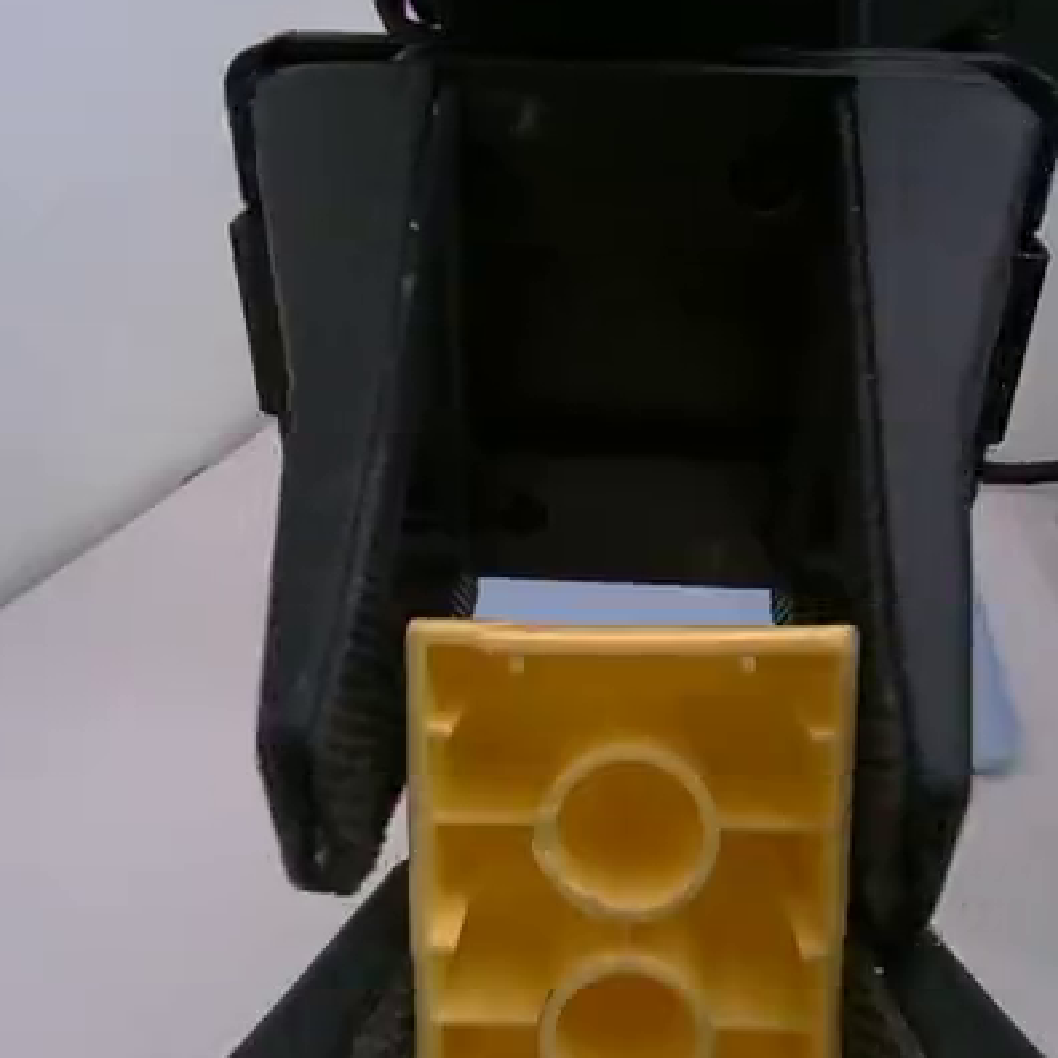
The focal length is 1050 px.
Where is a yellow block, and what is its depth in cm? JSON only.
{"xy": [629, 877], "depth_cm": 7.2}
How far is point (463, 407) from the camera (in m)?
0.129
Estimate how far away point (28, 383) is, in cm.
61.0
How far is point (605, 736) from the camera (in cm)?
7.2
